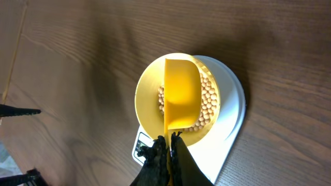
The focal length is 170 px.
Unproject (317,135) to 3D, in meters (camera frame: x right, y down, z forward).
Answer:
(0.185, 0.053, 0.201)

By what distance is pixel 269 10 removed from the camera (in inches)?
9.24

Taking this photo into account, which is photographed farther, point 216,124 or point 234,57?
point 234,57

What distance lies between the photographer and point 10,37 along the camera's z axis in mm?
701

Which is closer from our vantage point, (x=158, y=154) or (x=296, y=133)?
(x=158, y=154)

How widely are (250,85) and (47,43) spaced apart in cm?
62.2

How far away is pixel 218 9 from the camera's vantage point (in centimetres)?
27.1

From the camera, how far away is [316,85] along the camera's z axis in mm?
204

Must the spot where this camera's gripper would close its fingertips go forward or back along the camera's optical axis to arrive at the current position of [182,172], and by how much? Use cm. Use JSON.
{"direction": "back", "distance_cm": 3.5}

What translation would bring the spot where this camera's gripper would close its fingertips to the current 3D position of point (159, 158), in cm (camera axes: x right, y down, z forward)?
(-0.2, -0.5, -2.0)

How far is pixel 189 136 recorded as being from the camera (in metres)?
0.223

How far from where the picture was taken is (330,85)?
0.198 meters

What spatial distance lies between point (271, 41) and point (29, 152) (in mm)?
748

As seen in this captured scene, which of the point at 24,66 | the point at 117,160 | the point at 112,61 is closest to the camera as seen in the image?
the point at 117,160

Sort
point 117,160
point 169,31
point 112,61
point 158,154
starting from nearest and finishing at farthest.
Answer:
point 158,154, point 169,31, point 117,160, point 112,61

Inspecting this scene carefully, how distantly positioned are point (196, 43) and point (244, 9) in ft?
0.281

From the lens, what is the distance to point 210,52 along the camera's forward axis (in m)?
0.273

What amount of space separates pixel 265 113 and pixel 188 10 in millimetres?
212

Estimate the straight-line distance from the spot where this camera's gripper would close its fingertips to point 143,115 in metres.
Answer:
0.149

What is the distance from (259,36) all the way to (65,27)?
51.9 cm

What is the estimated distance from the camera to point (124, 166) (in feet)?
1.150

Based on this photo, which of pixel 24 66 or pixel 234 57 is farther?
pixel 24 66

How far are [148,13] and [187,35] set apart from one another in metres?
0.107

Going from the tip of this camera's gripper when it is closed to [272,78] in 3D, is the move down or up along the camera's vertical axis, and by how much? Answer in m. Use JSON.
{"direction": "up", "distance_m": 0.054}

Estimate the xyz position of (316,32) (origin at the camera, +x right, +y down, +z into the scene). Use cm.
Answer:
(19.1, -7.5, 20.7)

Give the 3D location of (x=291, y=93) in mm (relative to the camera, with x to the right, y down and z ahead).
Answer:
(166, 2, 216)

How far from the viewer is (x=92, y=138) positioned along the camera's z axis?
406mm
